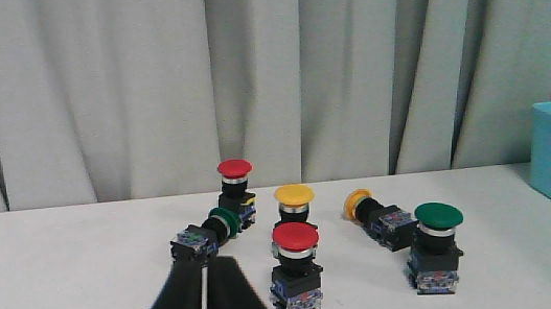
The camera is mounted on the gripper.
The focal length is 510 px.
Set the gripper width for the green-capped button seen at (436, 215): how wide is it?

3.7 cm

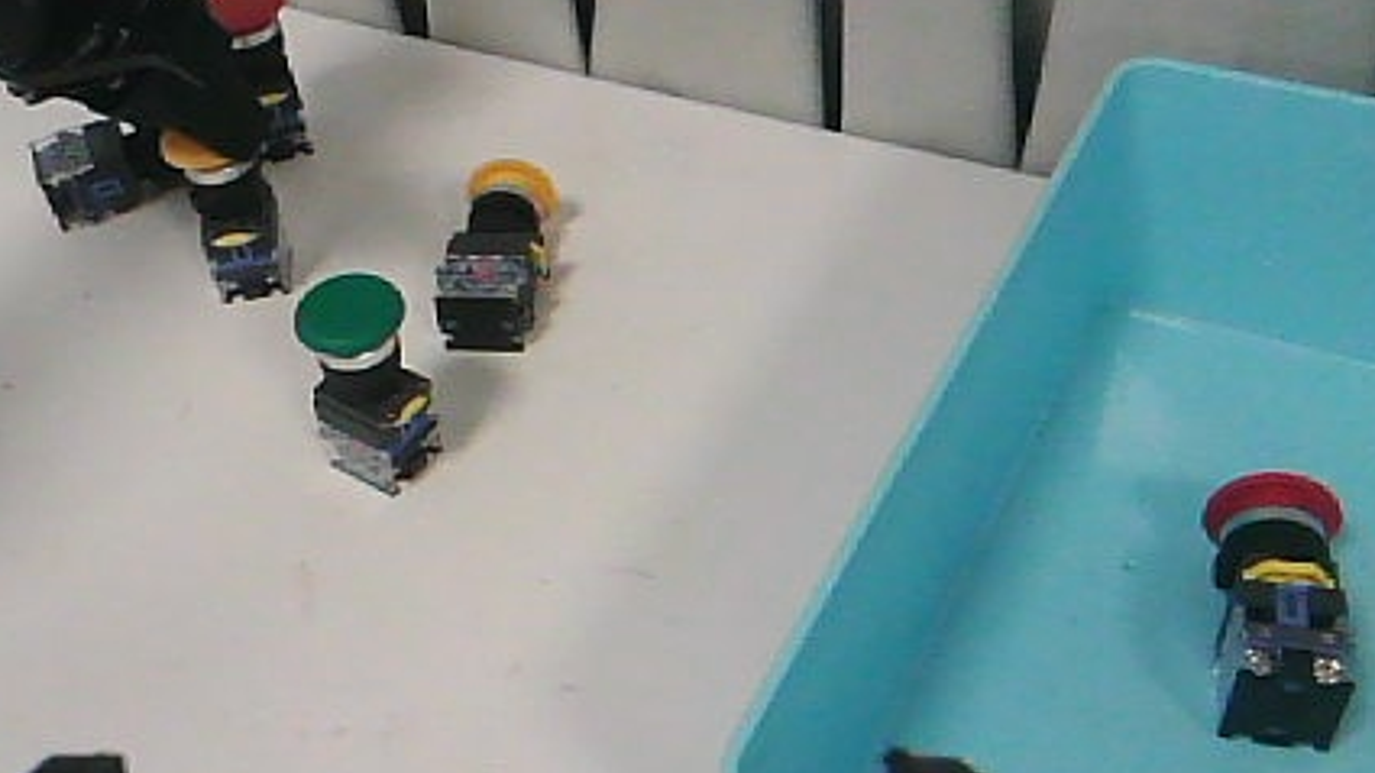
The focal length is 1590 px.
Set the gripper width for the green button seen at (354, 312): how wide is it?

3.7 cm

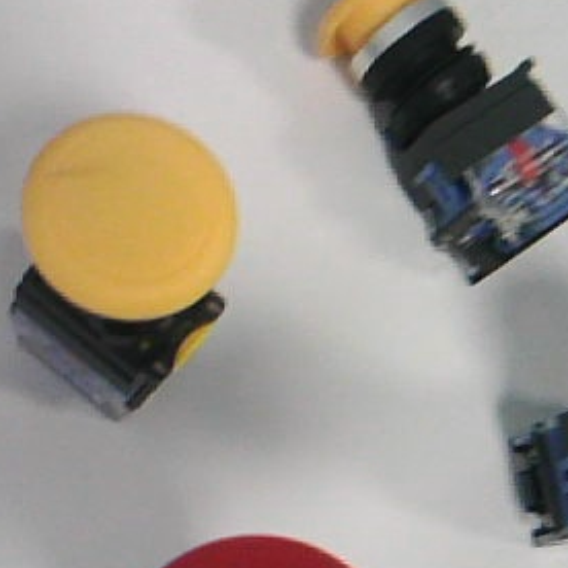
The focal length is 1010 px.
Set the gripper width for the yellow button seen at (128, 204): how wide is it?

3.8 cm

